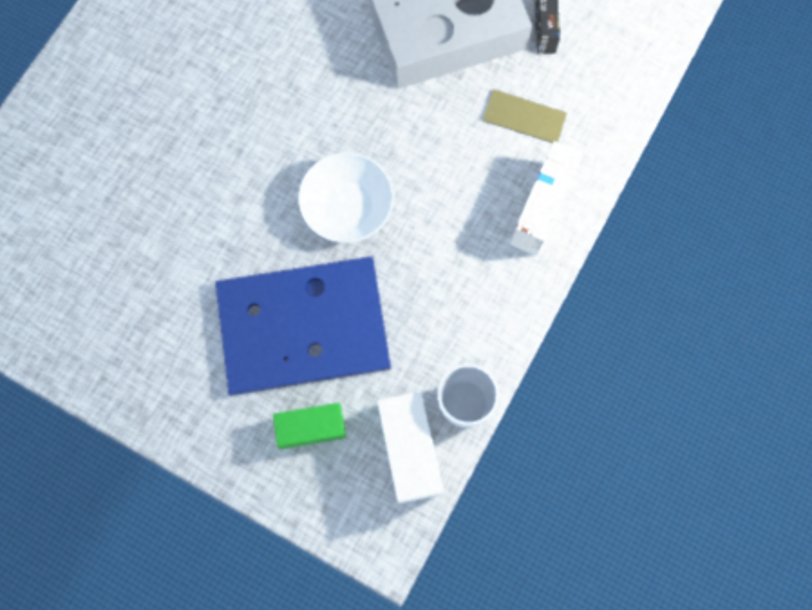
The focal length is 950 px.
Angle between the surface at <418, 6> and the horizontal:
0 deg
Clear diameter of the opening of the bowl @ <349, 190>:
8.4 centimetres
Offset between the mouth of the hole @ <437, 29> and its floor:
0.6 centimetres
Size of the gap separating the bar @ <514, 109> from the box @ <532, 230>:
2.0 centimetres
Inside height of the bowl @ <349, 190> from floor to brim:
2.2 centimetres
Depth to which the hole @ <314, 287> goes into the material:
0.8 centimetres
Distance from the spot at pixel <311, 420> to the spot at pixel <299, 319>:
9.5 centimetres
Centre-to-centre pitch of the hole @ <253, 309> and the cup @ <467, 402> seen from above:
20.7 centimetres
